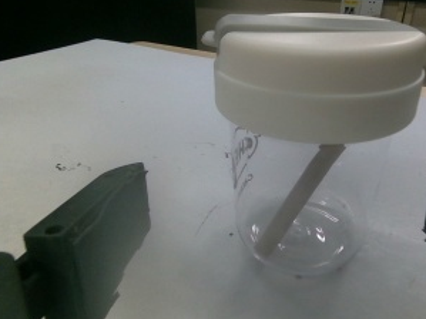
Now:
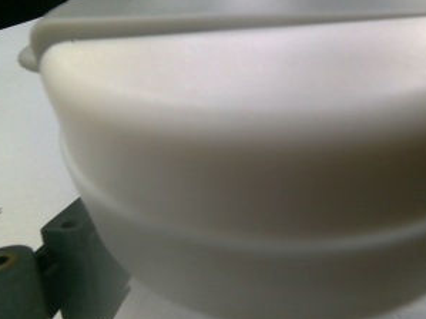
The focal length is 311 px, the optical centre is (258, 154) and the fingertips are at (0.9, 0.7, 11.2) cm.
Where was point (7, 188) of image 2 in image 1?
[93, 154]
